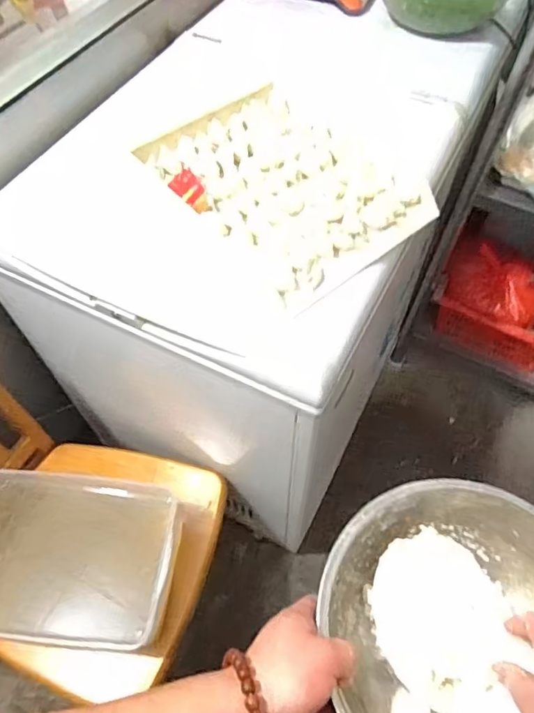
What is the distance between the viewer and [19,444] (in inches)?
40.96

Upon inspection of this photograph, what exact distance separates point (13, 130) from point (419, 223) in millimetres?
669

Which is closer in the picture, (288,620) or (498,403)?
(288,620)

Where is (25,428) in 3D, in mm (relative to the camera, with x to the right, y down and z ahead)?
(-490, 146, 1042)

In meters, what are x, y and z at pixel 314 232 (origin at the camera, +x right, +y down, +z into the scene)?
(0.064, -0.169, 0.702)

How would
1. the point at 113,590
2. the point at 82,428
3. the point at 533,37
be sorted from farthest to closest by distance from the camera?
the point at 82,428 > the point at 113,590 > the point at 533,37

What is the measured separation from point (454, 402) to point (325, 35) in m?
1.120

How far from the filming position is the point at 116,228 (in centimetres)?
72.6

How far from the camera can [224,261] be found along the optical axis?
68.3cm

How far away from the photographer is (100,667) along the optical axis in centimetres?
86.1

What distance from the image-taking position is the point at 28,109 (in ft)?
2.807

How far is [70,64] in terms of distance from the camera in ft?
2.900

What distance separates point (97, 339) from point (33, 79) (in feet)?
1.588

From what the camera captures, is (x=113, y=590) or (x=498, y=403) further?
(x=498, y=403)

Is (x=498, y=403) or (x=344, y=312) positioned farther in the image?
(x=498, y=403)

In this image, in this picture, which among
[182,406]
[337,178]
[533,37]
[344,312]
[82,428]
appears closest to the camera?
[344,312]

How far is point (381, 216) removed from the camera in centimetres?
72.3

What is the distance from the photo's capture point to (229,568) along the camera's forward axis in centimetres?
143.6

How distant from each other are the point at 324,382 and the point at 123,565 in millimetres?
656

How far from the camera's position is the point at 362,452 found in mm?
1695

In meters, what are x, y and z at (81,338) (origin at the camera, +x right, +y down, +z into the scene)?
(-0.385, -0.038, 1.068)

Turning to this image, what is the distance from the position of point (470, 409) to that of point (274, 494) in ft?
2.653

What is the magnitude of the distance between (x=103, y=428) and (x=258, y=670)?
896 mm
